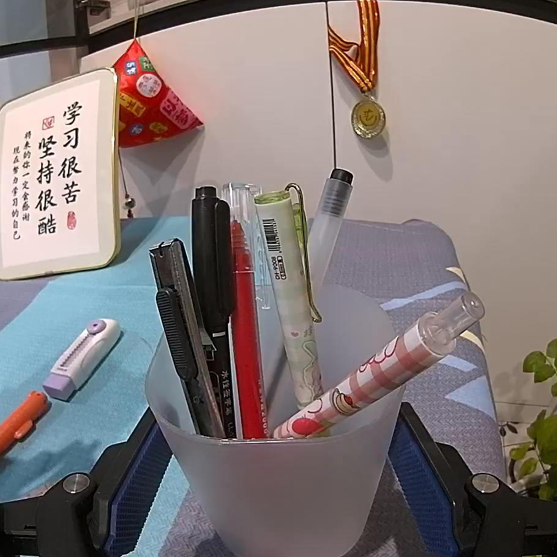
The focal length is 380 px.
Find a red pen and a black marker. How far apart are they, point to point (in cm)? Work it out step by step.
Red pen: at (245, 317), depth ≈ 12.2 cm
Black marker: at (210, 215), depth ≈ 11.5 cm
Gap in the image plane ≈ 3.4 cm
Depth gap = 12.2 - 11.5 = 0.7 cm
Distance = √(gap in the image plane² + depth gap²) = √(3.4² + 0.7²) = 3.5 cm
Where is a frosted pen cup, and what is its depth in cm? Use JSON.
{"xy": [282, 502], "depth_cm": 9.2}
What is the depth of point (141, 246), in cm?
42.0
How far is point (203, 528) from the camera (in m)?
0.15
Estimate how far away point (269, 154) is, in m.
0.60
